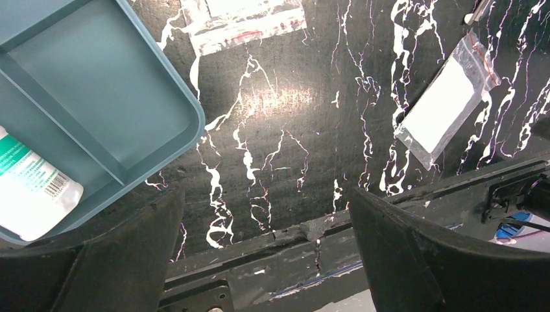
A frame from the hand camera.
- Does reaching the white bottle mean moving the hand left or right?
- left
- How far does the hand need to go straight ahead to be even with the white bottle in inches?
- 0.3 in
